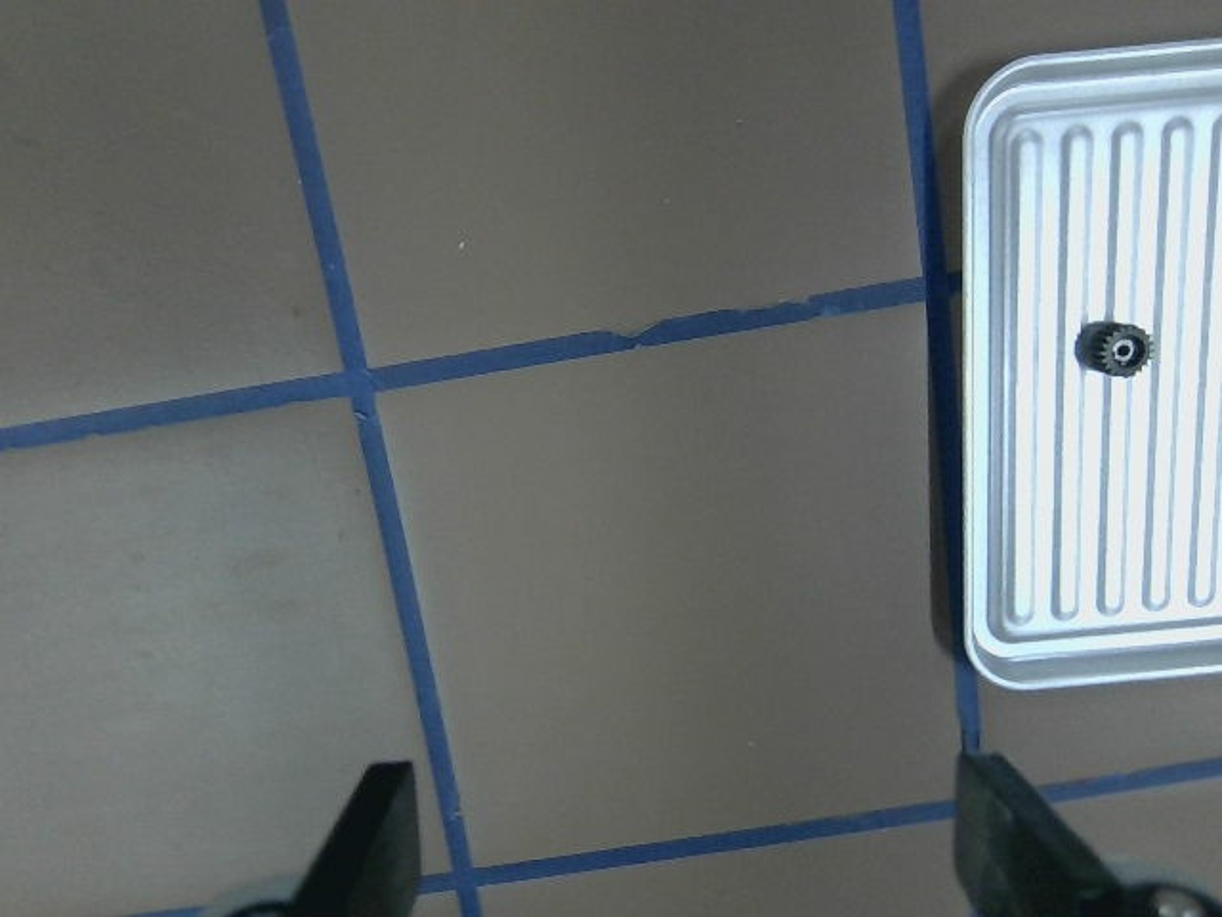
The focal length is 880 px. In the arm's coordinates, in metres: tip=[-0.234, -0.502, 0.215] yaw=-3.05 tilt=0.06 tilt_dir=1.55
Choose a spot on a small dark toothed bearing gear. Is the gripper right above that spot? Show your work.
Small dark toothed bearing gear: pixel (1114, 348)
Spot straight below the gripper: (648, 514)
Error right in the picture ≈ 0.189 m
Error up in the picture ≈ 0.069 m
Picture right, in the arm's axes = (cos(yaw), sin(yaw)) = (cos(-3.05), sin(-3.05)) = (-0.996, -0.091)
Picture up, in the arm's axes = (-sin(yaw), cos(yaw)) = (0.091, -0.996)
Move = error right · picture right + error up · picture up = 0.189 · (-0.996, -0.091) + 0.069 · (0.091, -0.996) = (-0.182, -0.086) m
Target = tip + move = (-0.234, -0.502) + (-0.182, -0.086) = (-0.416, -0.588) m
Distance to move = √((-0.182)² + (-0.086)²) = 0.201 m
Lined up (within 0.02 m)? 0.201 ≥ 0.02, so no
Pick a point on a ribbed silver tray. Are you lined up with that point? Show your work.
Ribbed silver tray: pixel (1093, 148)
Spot straight below the gripper: (648, 514)
Error right in the picture ≈ 0.177 m
Error up in the picture ≈ 0.147 m
Picture right, in the arm's axes = (cos(yaw), sin(yaw)) = (cos(-3.05), sin(-3.05)) = (-0.996, -0.091)
Picture up, in the arm's axes = (-sin(yaw), cos(yaw)) = (0.091, -0.996)
Move = error right · picture right + error up · picture up = 0.177 · (-0.996, -0.091) + 0.147 · (0.091, -0.996) = (-0.163, -0.163) m
Target = tip + move = (-0.234, -0.502) + (-0.163, -0.163) = (-0.397, -0.665) m
Distance to move = √((-0.163)² + (-0.163)²) = 0.231 m
Lined up (within 0.02 m)? 0.231 ≥ 0.02, so no
